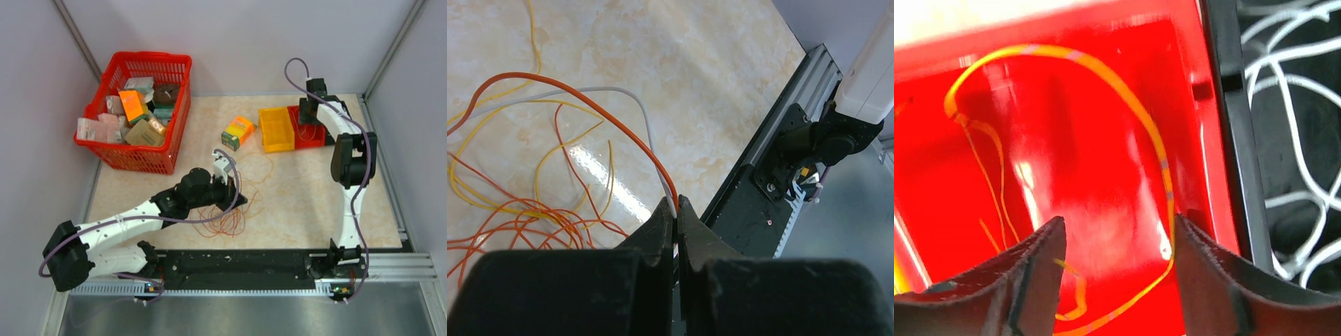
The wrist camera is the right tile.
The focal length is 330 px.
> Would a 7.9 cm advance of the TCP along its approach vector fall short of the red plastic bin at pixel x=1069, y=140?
No.
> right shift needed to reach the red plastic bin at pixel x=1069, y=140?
No.
